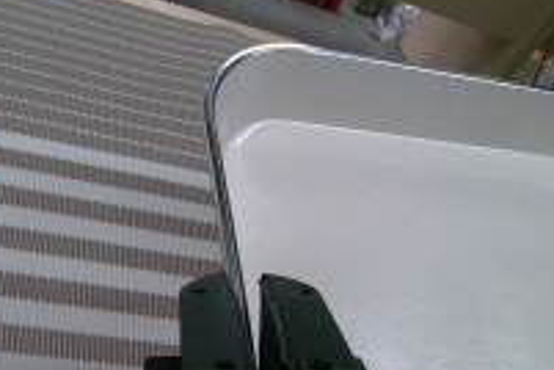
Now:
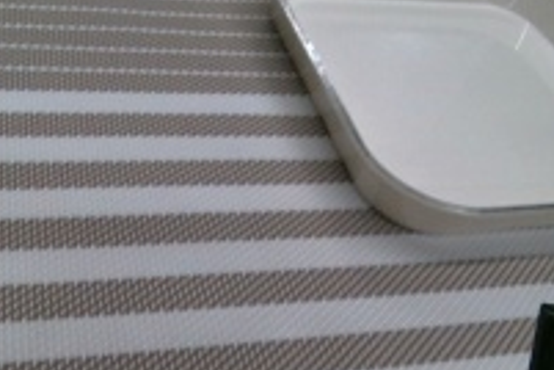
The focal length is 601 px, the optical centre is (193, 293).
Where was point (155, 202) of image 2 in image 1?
[60, 226]
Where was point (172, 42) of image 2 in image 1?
[109, 113]
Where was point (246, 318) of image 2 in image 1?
[104, 319]
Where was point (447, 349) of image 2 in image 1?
out of view
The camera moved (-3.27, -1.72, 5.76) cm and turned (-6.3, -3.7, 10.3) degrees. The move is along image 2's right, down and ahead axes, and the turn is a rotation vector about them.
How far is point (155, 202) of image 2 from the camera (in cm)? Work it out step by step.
Same point in image 1: (60, 226)
Lens distortion: small
Corrected for the turn = (60, 226) rotated by (6.3, 3.7, -10.3) degrees = (82, 181)
Shift in x = 82 − 155 = -73 px
Pixels from centre = 82 − 193 = -111 px
Depth = (focal length × move right − pixels from centre × move ahead) ÷ shift = (601 × (-3.27) − (-111) × 5.76) ÷ (-73) = (-1965.27 − (-639.36)) ÷ (-73) = -1325.91 ÷ (-73) = 18.2 cm
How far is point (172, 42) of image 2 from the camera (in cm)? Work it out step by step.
Same point in image 1: (109, 113)
Lens distortion: small
Corrected for the turn = (109, 113) rotated by (6.3, 3.7, -10.3) degrees = (108, 56)
Shift in x = 108 − 172 = -64 px
Pixels from centre = 108 − 193 = -85 px
Depth = (focal length × move right − pixels from centre × move ahead) ÷ shift = (601 × (-3.27) − (-85) × 5.76) ÷ (-64) = (-1965.27 − (-489.6)) ÷ (-64) = -1475.67 ÷ (-64) = 23.1 cm
